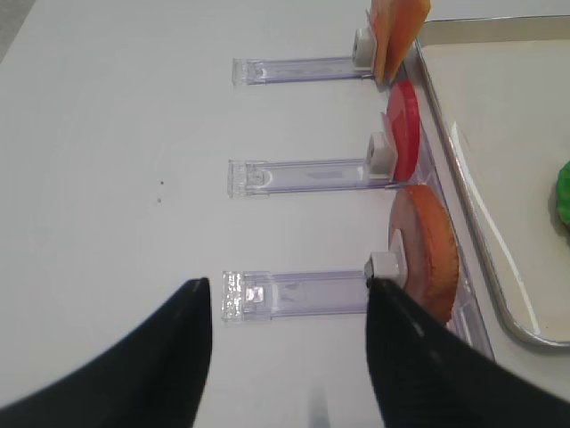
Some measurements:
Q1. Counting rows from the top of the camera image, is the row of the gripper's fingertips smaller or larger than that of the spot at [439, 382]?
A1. The row number is smaller for the gripper's fingertips.

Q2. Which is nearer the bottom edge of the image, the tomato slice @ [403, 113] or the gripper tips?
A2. The gripper tips are nearer the bottom of the image than the tomato slice @ [403, 113].

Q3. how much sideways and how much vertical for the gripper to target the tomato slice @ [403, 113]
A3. Just 9.2 centimeters right and 0.4 centimeters up.

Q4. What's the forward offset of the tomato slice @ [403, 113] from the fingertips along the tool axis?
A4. The tomato slice @ [403, 113] is 23.5 centimeters ahead.

